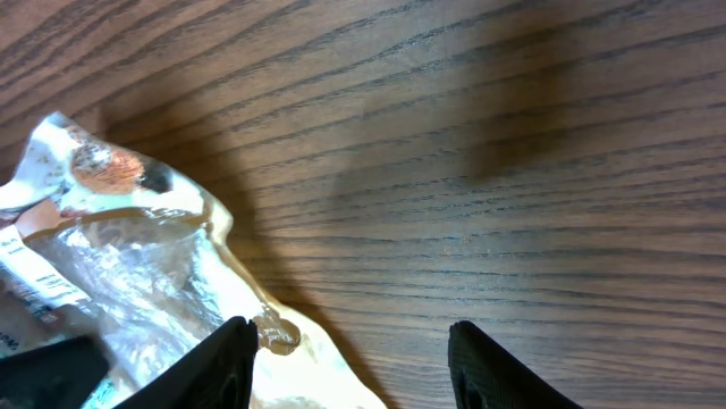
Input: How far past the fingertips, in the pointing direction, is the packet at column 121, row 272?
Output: About 54 millimeters.
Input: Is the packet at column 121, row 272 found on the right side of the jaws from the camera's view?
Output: No.
